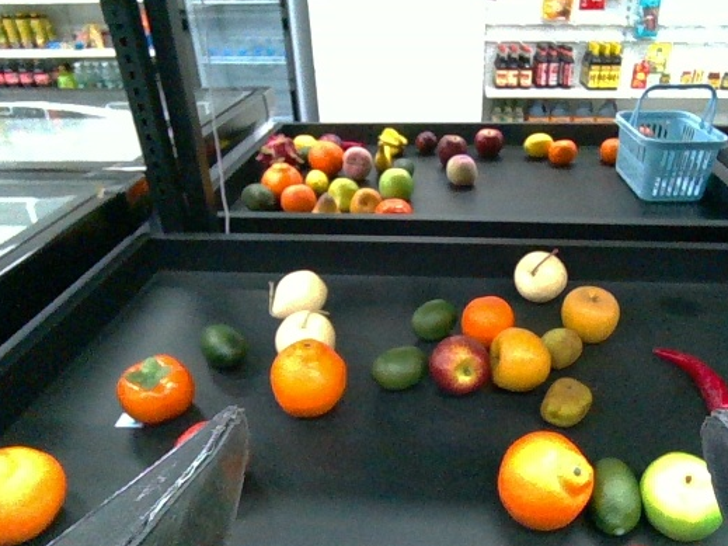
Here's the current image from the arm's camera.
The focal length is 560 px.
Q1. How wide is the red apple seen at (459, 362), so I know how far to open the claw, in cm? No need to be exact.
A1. 8 cm

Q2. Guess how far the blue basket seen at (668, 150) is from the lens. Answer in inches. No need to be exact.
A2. 54 in

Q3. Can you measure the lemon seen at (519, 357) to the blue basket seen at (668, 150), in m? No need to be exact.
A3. 0.90 m

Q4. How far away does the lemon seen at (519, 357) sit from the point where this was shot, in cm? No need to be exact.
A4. 74 cm

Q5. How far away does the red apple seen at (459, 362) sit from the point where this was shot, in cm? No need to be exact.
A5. 74 cm

